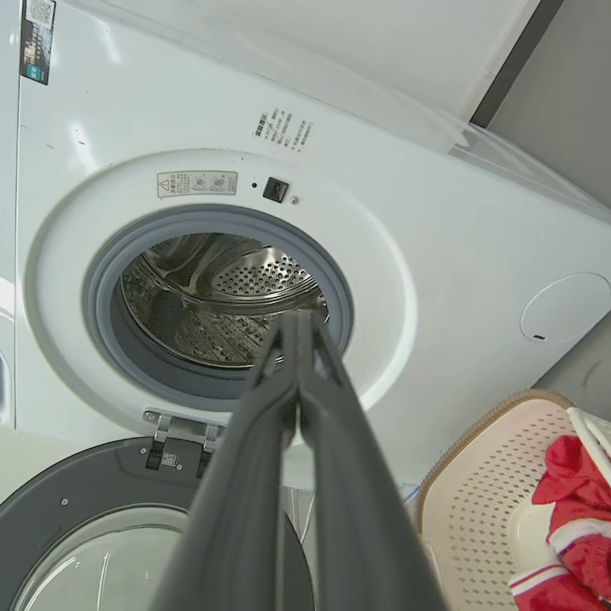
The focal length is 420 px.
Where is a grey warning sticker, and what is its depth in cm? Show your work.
Pixel: (176, 183)
Endpoints: (156, 185), (236, 182)
Apparent size = sqrt((236 - 156)**2 + (185 - 182)**2) = 80 px
Real size ~ 8.2 cm
Distance from the camera = focal length * real size / apparent size = 420 * 8.2 / 80 = 43.0 cm
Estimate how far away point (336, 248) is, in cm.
48.2
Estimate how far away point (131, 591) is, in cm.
52.5
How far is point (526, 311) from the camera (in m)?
0.522
